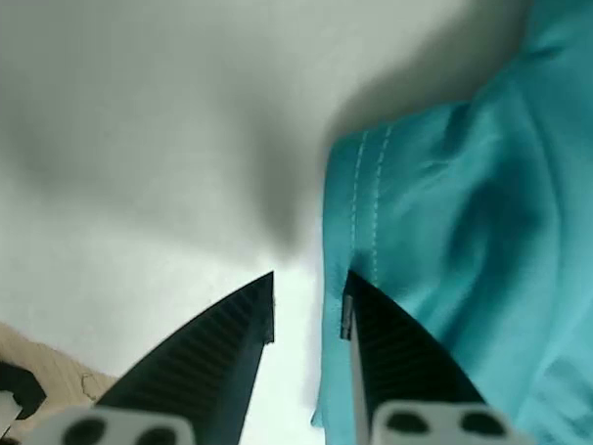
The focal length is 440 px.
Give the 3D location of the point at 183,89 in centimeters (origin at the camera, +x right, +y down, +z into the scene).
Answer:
(-2.7, -3.2, 10.9)

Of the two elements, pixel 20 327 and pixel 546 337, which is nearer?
pixel 546 337

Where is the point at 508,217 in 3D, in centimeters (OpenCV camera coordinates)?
(5.4, -0.1, 11.1)

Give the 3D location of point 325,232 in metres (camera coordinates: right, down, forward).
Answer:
(0.008, 0.003, 0.119)

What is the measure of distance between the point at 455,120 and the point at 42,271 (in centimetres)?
12.6

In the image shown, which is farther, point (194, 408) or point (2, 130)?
point (2, 130)

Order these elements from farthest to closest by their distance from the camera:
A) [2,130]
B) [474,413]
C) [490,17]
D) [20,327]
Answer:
[20,327], [2,130], [490,17], [474,413]

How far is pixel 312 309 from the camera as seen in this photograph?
133 millimetres

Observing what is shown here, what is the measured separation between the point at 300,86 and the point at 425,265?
0.06m

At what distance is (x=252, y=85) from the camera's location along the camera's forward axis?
0.349 feet

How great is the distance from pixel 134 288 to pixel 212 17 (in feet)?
0.27

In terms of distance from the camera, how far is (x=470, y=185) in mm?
109

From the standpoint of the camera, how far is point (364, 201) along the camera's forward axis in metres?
0.11

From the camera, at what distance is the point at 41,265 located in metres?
0.14

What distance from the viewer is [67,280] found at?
137 millimetres

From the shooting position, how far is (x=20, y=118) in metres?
0.12

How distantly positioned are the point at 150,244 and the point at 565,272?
0.11m

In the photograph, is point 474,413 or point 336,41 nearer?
point 474,413

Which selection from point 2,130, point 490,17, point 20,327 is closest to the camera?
point 490,17

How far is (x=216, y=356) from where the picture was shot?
0.10m

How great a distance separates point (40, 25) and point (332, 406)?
13.7cm

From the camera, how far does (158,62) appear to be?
0.349 ft

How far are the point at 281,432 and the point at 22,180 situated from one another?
4.61 inches
